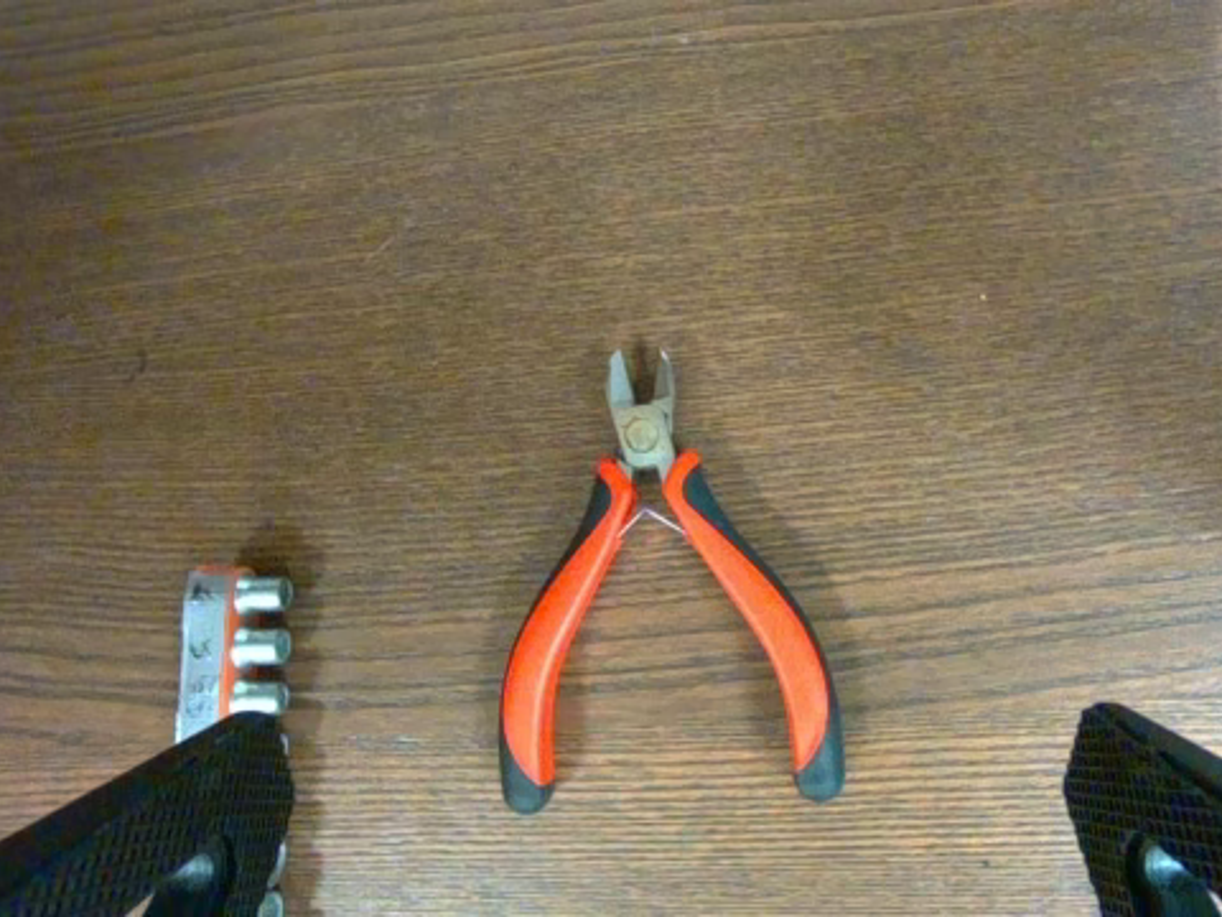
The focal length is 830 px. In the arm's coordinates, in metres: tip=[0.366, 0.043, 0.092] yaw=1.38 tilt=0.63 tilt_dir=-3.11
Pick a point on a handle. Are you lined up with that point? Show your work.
Handle: at (759, 594)
Going straight down, the gripper lands at: (748, 675)
Offset right in the picture: about 0.003 m
Offset up in the picture: about 0.019 m
Picture right, in the arm's axes = (cos(yaw), sin(yaw)) = (cos(1.38), sin(1.38)) = (0.190, 0.982)
Picture up, in the arm's axes = (-sin(yaw), cos(yaw)) = (-0.982, 0.190)
Move = offset right * picture right + offset up * picture up = 0.003 * (0.190, 0.982) + 0.019 * (-0.982, 0.190) = (-0.018, 0.007) m
Goal = tip + move = (0.366, 0.043) + (-0.018, 0.007) = (0.348, 0.050) m
Distance to move = sqrt((-0.018)^2 + 0.007^2) = 0.019 m
Lined up (within 0.02 m)? 0.019 < 0.02, so yes
